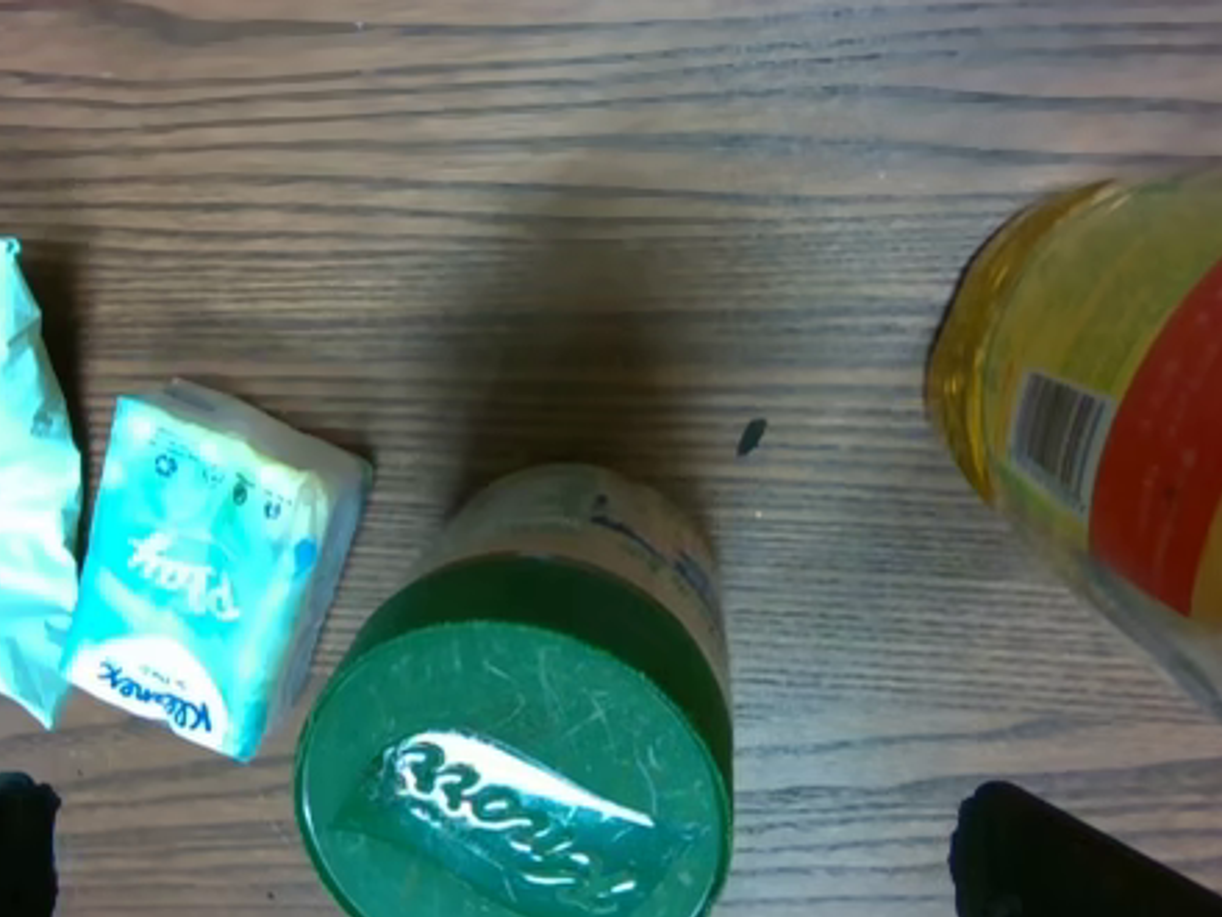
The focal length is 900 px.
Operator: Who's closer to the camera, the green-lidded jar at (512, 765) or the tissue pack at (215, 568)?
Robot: the green-lidded jar
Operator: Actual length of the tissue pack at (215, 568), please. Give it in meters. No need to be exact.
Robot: 0.08 meters
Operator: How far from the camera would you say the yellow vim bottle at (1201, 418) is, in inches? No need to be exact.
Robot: 4 inches
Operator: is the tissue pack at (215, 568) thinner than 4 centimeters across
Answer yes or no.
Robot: no
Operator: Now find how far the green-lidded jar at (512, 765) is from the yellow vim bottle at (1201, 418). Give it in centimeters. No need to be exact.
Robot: 9 centimeters
